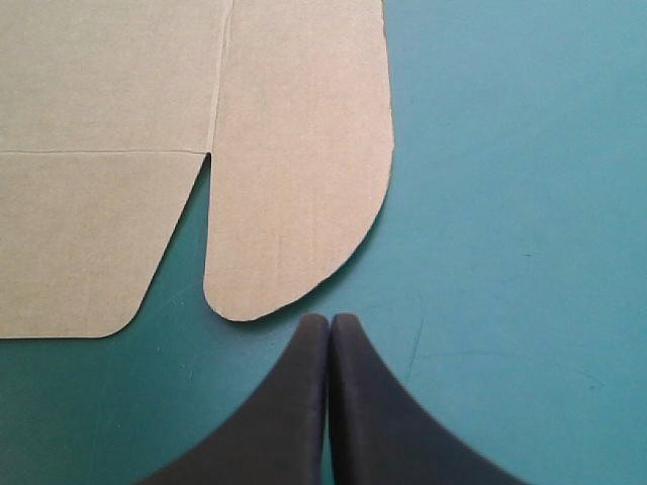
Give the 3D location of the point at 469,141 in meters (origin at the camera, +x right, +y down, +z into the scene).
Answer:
(0.078, -0.041, 0.266)

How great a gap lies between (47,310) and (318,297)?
0.128m

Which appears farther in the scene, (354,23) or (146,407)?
(354,23)

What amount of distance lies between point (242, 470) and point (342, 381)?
0.031 meters

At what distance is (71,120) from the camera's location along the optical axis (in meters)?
0.279

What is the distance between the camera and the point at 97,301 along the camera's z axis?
238 mm

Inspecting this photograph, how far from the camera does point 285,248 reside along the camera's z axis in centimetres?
24.5

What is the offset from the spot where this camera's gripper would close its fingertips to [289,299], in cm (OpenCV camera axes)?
(-1.7, 0.6, 11.3)

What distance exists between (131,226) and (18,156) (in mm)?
79

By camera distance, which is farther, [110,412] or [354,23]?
[354,23]

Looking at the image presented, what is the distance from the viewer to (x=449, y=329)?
8.95 inches

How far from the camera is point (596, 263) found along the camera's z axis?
0.777 ft

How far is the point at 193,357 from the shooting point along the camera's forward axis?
0.228m

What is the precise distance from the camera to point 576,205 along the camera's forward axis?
0.249 metres

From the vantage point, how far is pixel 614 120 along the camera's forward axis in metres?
0.267

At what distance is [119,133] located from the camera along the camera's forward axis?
0.901 feet

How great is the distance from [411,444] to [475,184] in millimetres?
204

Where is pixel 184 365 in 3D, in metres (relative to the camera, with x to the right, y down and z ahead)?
(-0.062, 0.066, 0.227)

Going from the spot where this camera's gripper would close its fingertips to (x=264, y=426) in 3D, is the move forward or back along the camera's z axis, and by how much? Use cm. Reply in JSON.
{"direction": "back", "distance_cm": 4.9}

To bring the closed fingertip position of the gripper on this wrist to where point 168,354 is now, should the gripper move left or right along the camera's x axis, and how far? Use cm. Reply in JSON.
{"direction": "left", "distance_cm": 7.2}

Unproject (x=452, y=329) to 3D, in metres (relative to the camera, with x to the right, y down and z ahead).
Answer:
(0.059, 0.050, 0.227)

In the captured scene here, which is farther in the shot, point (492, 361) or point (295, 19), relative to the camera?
point (295, 19)

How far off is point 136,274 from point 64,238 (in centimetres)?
4.3

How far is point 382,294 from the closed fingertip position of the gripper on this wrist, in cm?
11.6

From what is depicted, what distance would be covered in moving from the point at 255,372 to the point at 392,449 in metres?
0.166
